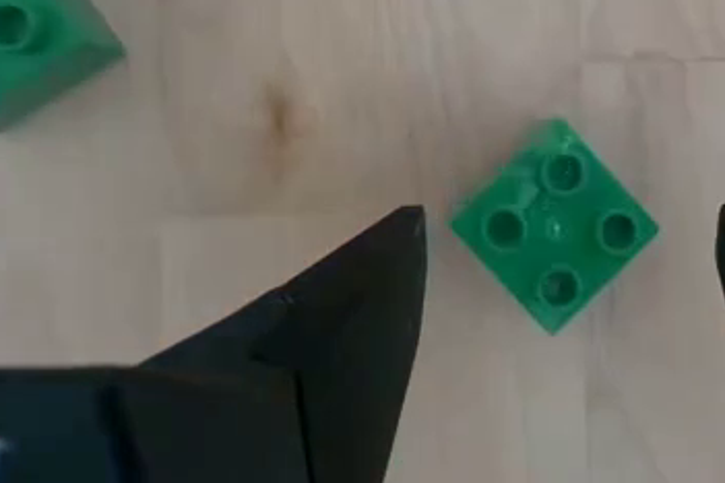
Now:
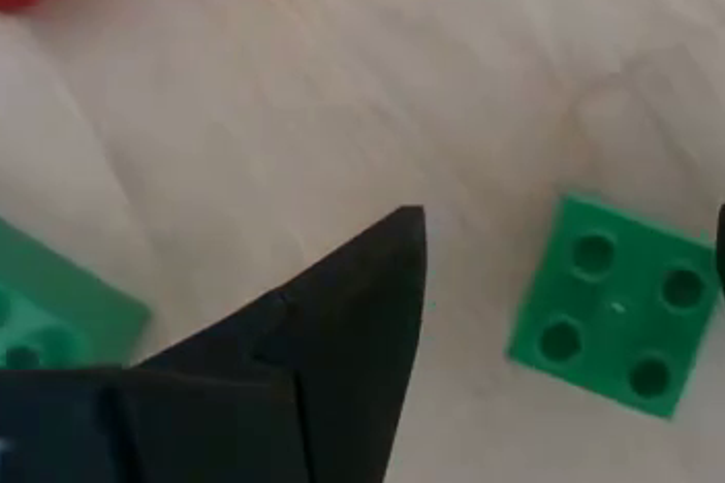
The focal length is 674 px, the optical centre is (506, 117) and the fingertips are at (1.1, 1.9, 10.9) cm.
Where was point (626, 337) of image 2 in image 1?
[557, 251]
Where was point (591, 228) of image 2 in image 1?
[572, 151]
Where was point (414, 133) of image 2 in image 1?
[443, 11]
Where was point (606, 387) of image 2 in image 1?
[516, 282]
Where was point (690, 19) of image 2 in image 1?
[699, 45]
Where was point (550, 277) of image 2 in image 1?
[516, 174]
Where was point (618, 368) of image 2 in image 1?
[538, 271]
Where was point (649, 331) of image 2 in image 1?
[578, 255]
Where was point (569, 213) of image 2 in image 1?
[555, 136]
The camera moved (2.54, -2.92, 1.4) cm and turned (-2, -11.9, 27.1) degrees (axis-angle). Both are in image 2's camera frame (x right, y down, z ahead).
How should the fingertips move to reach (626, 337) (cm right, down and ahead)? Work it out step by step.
Same point in image 1: (557, 251)
Lens distortion: small
Corrected for the turn = (557, 251) rotated by (2, 11.9, -27.1) degrees = (750, 160)
Shift in y = 160 - 337 = -177 px
Pixels from centre = 160 - 117 = 43 px
Depth = (focal length · move down - pixels from centre · move ahead) / shift = (674 · (-2.92) - 43 · 1.4) / (-177) = (-1968.08 - 60.2) / (-177) = -2028.28 / (-177) = 11.5 cm
Right of the camera = (x - centre x) · depth / focal length = (626 - 506) · 11.5 / 674 = 2.0 cm
Down from the camera = (y - centre y) · depth / focal length = (337 - 117) · 11.5 / 674 = 3.8 cm
From the fingertips = (right, down, depth) - fingertips = (2.0, 3.8, 11.5) - (1.1, 1.9, 10.9) = (0.9, 1.9, 0.6) cm
Between the fingers? no
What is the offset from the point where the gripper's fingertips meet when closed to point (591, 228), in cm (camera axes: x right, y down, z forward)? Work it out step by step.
Same point in image 1: (572, 151)
Lens distortion: small
Corrected for the turn = (572, 151) rotated by (2, 11.9, -27.1) degrees = (716, 60)
Shift in y = 60 - 228 = -168 px
Pixels from centre = 60 - 117 = -57 px
Depth = (focal length · move down - pixels from centre · move ahead) / shift = (674 · (-2.92) - (-57) · 1.4) / (-168) = (-1968.08 - (-79.8)) / (-168) = -1888.28 / (-168) = 11.2 cm
Right of the camera = (x - centre x) · depth / focal length = (591 - 506) · 11.2 / 674 = 1.4 cm
Down from the camera = (y - centre y) · depth / focal length = (228 - 117) · 11.2 / 674 = 1.8 cm
From the fingertips = (right, down, depth) - fingertips = (1.4, 1.8, 11.2) - (1.1, 1.9, 10.9) = (0.3, -0.1, 0.3) cm
Between the fingers? yes
